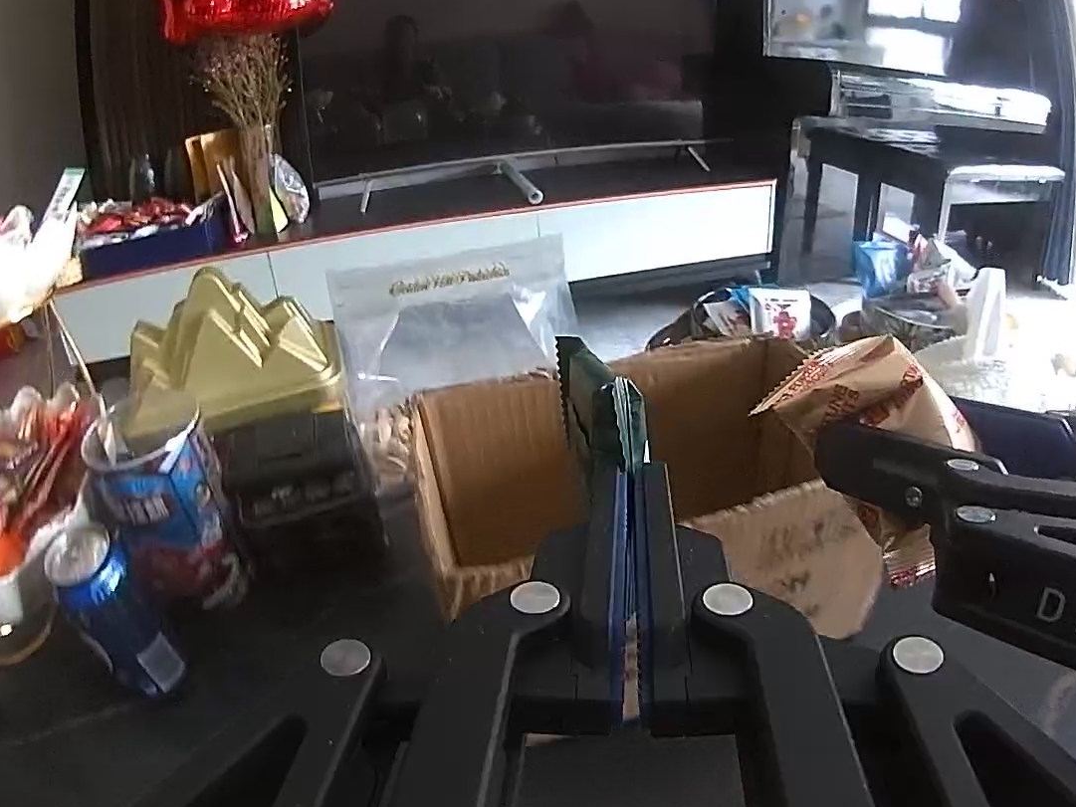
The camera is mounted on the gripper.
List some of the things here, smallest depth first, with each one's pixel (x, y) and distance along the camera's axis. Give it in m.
- blue soda can: [152, 466], 0.279 m
- cardboard box: [495, 473], 0.355 m
- black box: [298, 485], 0.369 m
- gold plastic container: [243, 361], 0.408 m
- clear plastic bag: [407, 328], 0.483 m

